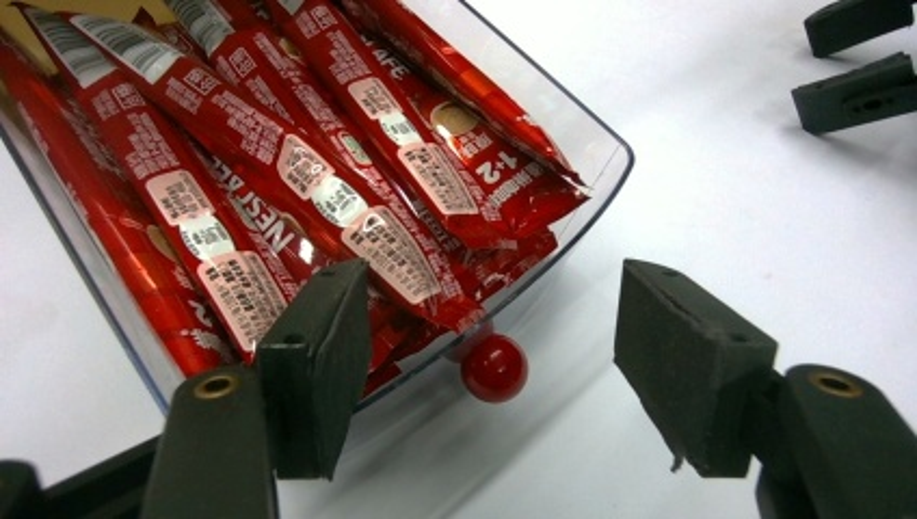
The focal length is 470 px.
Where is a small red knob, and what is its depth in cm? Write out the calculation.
Location: (494, 366)
Endpoints: (471, 393), (518, 346)
Size in the image = sqrt((518 - 471)**2 + (393 - 346)**2) = 66 px
Physical size ~ 1.7 cm
Depth = focal length * physical size / size in the image = 470 * 1.7 / 66 = 12.1 cm
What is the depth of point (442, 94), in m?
0.151
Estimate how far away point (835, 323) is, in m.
0.161
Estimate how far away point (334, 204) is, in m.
0.107
